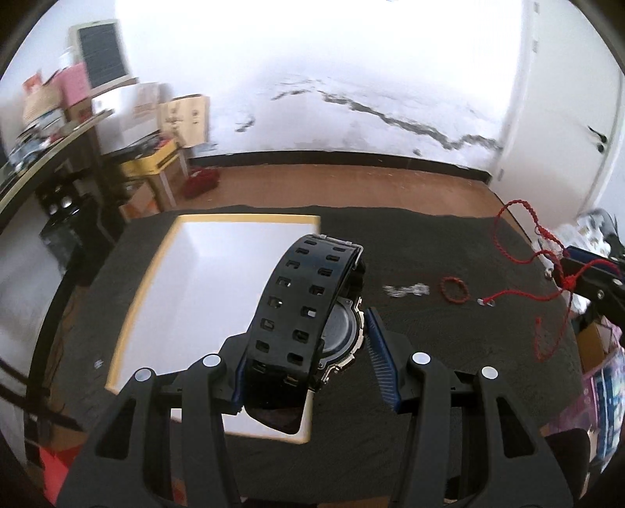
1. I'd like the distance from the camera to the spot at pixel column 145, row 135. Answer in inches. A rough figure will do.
Approx. 41 in.
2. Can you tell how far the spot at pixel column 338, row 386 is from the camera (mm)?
Approx. 295 mm.
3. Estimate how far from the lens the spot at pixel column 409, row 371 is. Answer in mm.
Approx. 72 mm.
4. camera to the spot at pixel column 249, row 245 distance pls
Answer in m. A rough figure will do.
Approx. 0.41 m.
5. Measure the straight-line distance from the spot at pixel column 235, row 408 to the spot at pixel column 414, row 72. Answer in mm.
Approx. 1725 mm.
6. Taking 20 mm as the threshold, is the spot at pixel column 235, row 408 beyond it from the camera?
Yes.
